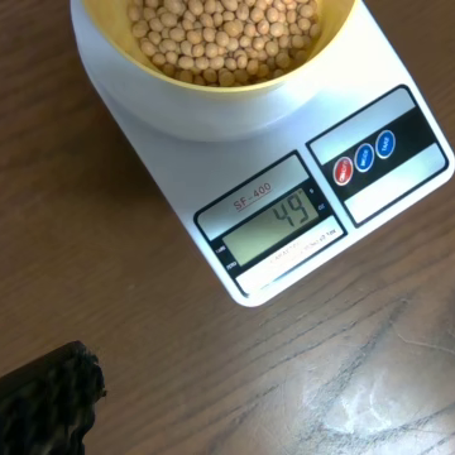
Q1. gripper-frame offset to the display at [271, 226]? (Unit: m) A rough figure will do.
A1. left 0.01, down 0.03, forward 0.13

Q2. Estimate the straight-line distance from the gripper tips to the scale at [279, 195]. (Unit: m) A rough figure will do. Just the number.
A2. 0.14

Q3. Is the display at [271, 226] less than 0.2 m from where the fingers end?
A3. yes

